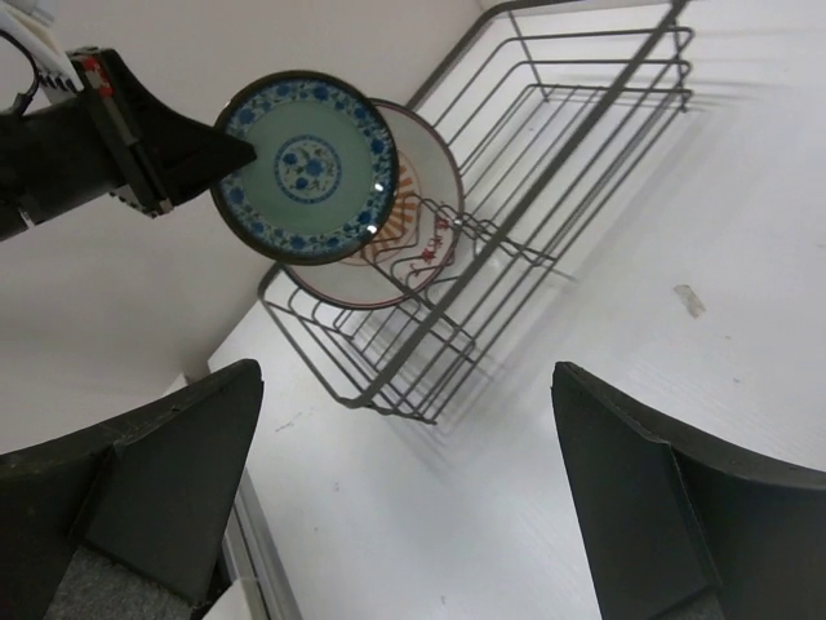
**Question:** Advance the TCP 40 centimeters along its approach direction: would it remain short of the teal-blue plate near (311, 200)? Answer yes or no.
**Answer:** no

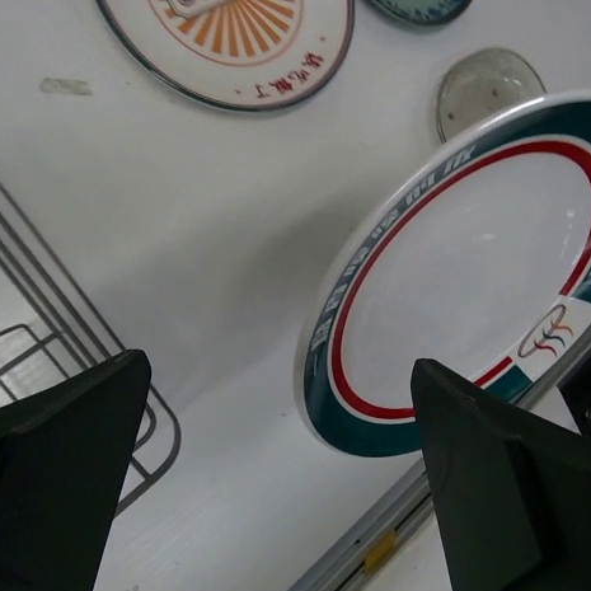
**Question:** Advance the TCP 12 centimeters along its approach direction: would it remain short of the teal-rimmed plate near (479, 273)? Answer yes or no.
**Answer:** no

